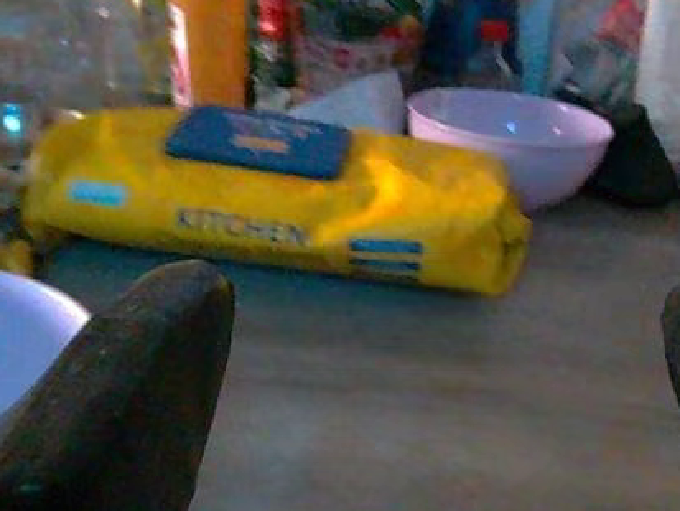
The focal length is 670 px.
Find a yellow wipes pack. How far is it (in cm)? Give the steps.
Location: (279, 198)
Edges: (26, 160), (533, 223)
Size in the image = sqrt((533 - 26)^2 + (223 - 160)^2) = 511 px
Physical size: about 24.4 cm
Depth = focal length * physical size / size in the image = 670 * 24.4 / 511 = 32.0 cm
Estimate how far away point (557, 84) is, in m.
0.54
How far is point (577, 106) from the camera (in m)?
0.52
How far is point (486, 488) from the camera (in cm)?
22.5
